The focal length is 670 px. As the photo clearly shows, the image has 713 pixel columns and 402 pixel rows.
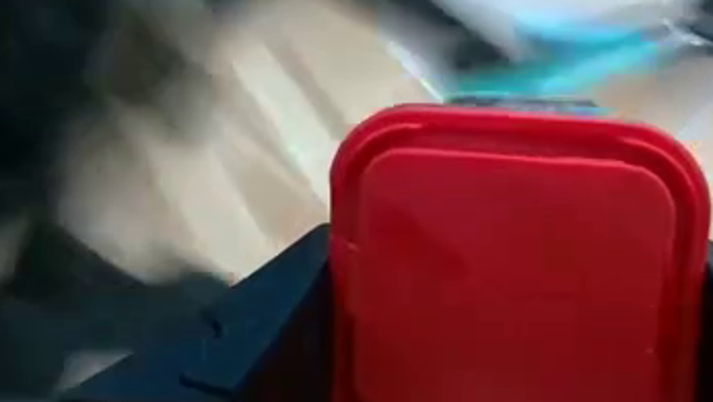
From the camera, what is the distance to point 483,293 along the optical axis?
0.081 meters

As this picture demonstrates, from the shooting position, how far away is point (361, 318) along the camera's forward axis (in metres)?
0.085

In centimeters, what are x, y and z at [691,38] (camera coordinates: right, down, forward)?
(18.8, -9.1, 35.1)

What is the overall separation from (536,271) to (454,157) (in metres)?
0.017

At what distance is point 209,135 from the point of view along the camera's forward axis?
0.474m

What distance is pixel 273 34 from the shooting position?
1.574 ft

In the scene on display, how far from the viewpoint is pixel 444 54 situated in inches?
16.33

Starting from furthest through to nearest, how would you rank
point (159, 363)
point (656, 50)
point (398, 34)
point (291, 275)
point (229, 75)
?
point (229, 75)
point (398, 34)
point (656, 50)
point (291, 275)
point (159, 363)

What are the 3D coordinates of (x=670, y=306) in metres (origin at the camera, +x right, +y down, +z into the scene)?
(0.037, 0.012, 0.076)

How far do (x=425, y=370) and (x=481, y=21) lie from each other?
14.21 inches

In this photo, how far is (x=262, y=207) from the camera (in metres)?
0.436

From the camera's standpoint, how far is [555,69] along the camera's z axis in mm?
376

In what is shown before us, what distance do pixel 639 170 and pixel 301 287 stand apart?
0.042 meters

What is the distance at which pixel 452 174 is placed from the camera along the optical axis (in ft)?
0.261

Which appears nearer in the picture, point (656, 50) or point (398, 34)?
point (656, 50)

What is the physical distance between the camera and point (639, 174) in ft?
0.242

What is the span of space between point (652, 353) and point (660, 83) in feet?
1.037

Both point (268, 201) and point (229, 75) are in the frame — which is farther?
point (229, 75)

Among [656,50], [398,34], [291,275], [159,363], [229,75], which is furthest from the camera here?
[229,75]

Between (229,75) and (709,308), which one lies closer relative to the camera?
(709,308)

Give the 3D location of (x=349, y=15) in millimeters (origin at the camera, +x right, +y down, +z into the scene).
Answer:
(-4, -128, 456)

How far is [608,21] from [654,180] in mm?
339

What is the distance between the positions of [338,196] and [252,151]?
375mm
